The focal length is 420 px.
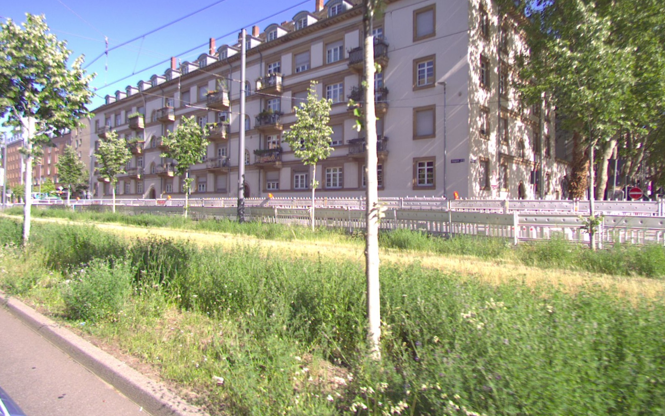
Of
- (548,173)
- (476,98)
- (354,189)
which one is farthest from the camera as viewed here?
(548,173)

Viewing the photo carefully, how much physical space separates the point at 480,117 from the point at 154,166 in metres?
40.0

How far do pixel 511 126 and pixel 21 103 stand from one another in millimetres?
28870

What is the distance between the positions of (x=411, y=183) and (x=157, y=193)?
1389 inches

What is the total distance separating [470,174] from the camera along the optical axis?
82.1 feet

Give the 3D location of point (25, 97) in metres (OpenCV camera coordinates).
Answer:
(-7.14, -2.49, 9.62)

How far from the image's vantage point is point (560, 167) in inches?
1590

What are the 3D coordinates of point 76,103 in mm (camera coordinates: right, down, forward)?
(-6169, -2452, 9992)

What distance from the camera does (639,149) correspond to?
30.4 metres

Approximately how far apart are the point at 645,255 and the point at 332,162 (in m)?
24.1

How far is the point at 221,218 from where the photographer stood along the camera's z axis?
74.7 ft

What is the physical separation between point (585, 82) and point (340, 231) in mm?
9801

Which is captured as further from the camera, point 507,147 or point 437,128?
point 507,147

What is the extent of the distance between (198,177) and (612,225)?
39918 mm

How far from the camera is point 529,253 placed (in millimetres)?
10546

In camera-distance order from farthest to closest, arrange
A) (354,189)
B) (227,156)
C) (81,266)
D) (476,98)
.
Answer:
(227,156)
(354,189)
(476,98)
(81,266)

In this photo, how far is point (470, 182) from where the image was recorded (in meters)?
25.0

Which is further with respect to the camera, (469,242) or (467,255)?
(469,242)

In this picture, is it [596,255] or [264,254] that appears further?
[264,254]

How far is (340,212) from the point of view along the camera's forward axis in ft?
56.3

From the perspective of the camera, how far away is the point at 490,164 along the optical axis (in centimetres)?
2733

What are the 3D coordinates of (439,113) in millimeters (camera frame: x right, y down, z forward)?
(6656, -5701, 25933)

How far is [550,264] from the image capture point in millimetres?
9714
